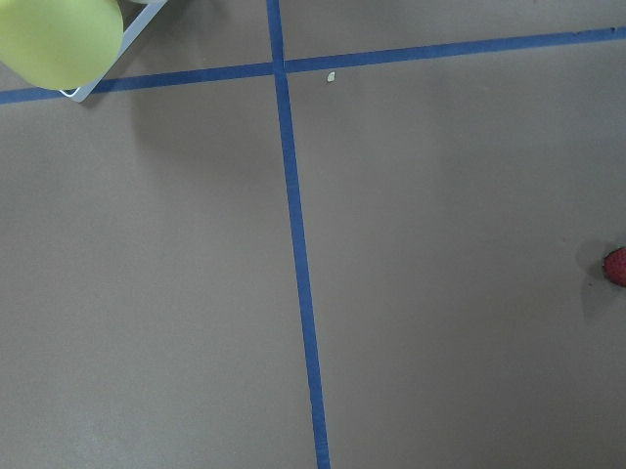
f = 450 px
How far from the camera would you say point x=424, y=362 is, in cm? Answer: Approximately 35.6cm.
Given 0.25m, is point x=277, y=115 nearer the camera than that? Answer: No.
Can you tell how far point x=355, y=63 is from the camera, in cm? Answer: Approximately 35.4cm.
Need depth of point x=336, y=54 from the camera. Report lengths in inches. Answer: Approximately 13.9in.
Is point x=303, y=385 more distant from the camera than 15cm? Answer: Yes.
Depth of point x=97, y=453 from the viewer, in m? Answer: Approximately 0.351m.
